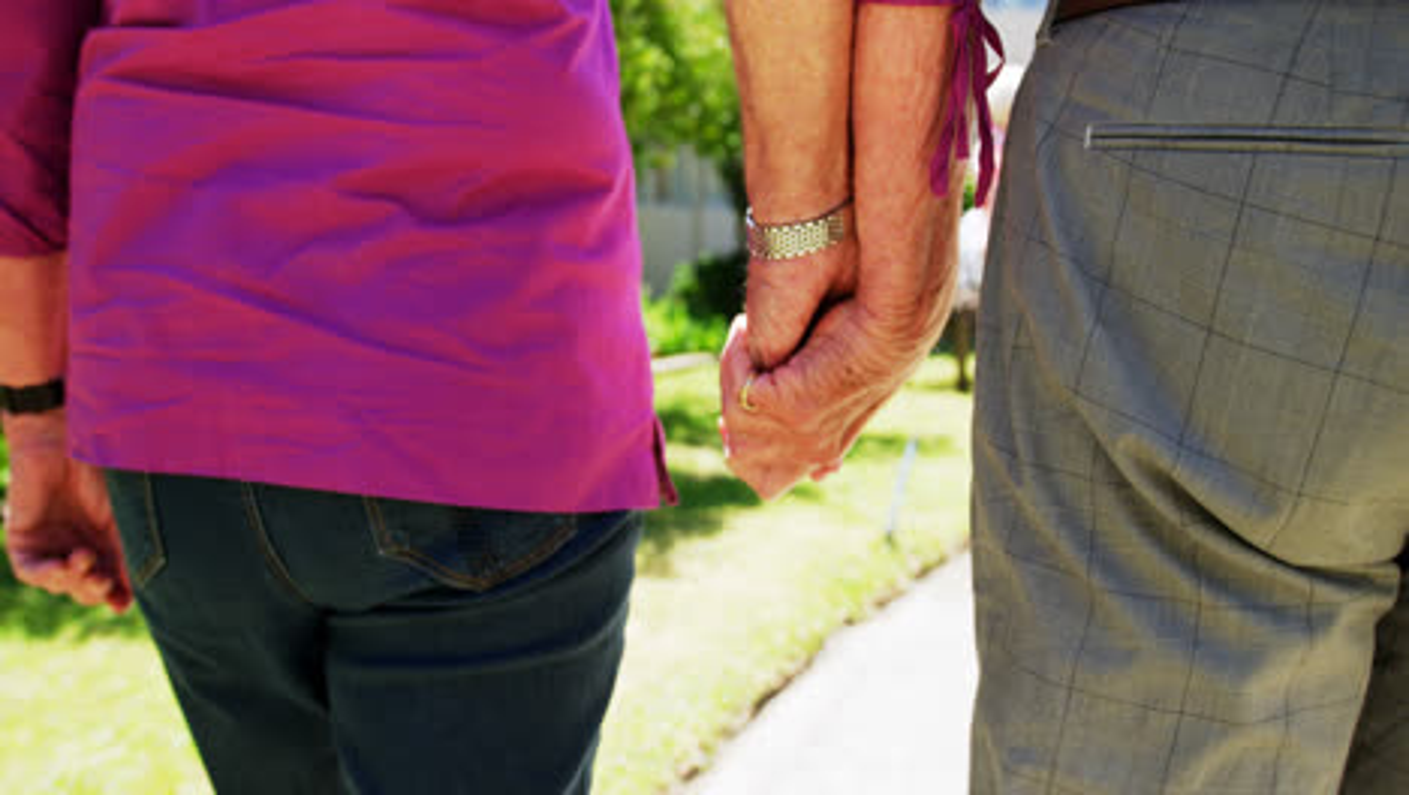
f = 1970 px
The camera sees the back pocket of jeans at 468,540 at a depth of 1.43 metres.
